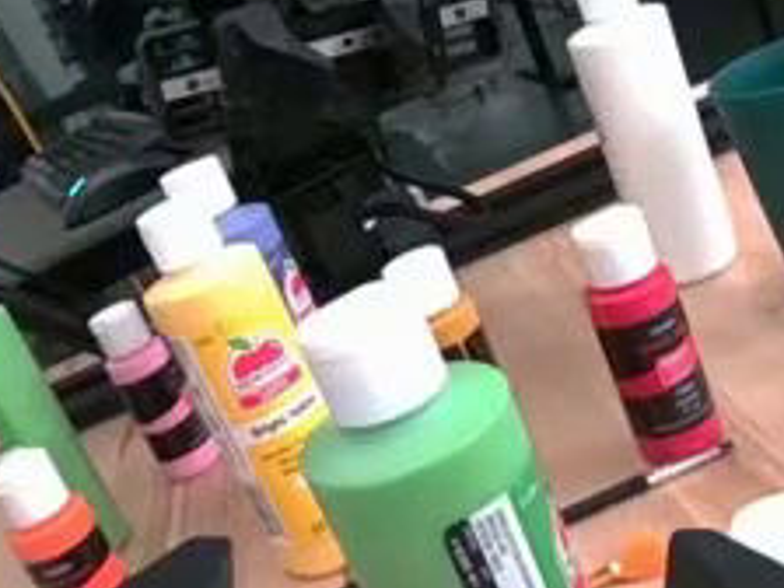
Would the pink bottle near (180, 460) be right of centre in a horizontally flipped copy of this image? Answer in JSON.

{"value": "yes"}

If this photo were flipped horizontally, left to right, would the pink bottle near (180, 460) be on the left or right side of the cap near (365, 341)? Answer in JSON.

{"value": "right"}

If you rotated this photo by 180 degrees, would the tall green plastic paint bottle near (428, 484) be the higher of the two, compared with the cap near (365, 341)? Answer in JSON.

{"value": "yes"}

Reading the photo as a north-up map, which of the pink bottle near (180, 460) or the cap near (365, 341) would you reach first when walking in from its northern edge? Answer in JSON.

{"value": "the cap"}

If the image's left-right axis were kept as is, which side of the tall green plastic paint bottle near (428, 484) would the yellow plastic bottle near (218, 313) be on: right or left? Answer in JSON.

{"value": "left"}

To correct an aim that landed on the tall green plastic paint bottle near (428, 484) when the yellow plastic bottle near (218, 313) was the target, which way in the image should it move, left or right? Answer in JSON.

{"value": "left"}

